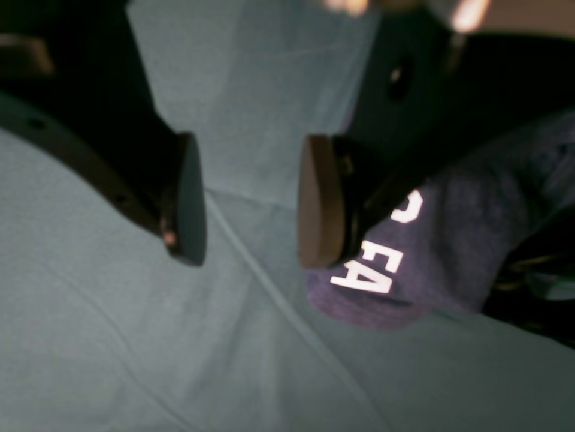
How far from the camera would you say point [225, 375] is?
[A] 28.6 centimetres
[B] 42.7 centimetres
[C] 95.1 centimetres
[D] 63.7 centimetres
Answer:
[A] 28.6 centimetres
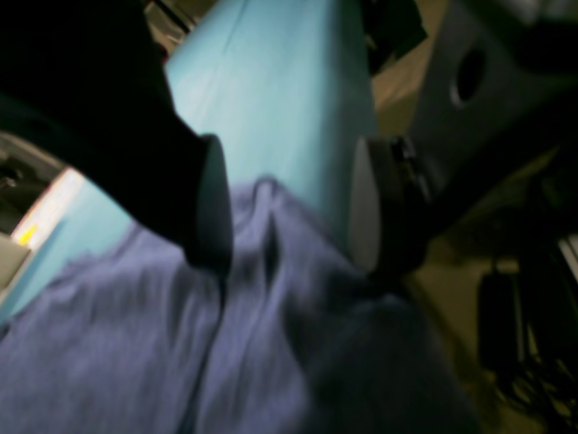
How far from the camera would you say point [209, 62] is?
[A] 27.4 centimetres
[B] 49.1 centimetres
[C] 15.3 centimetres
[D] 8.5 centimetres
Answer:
[B] 49.1 centimetres
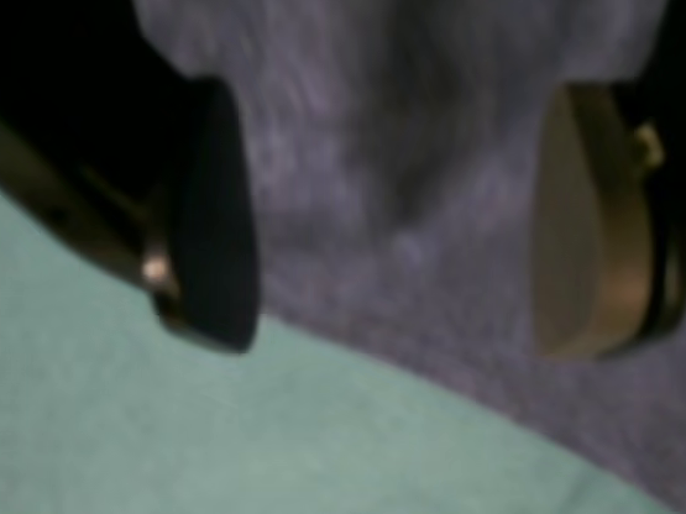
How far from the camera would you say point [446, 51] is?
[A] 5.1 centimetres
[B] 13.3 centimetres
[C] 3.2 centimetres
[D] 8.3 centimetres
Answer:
[B] 13.3 centimetres
